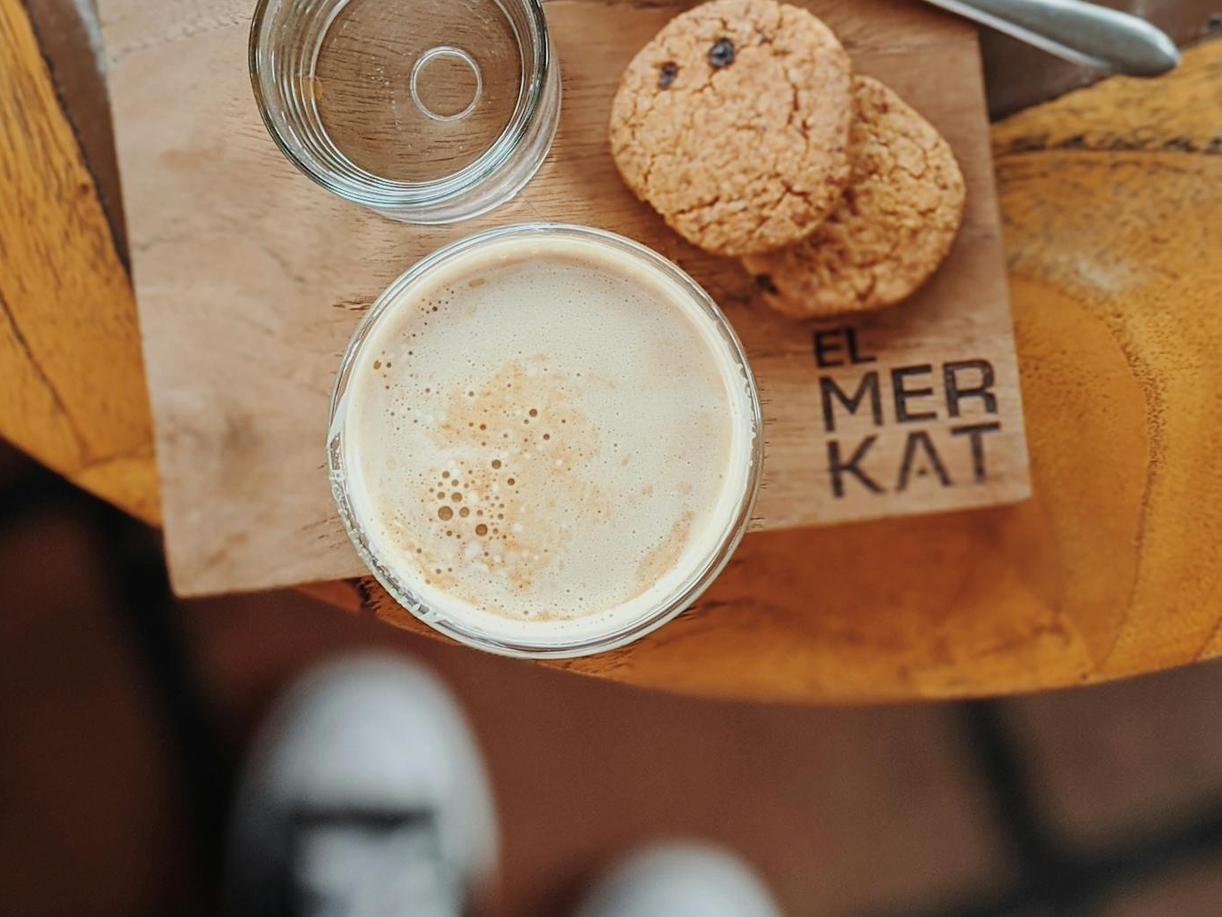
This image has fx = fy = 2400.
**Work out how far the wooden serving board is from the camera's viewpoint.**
about 52.7cm

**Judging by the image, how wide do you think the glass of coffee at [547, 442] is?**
about 9.3cm

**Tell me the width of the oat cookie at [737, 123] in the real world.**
about 5.3cm

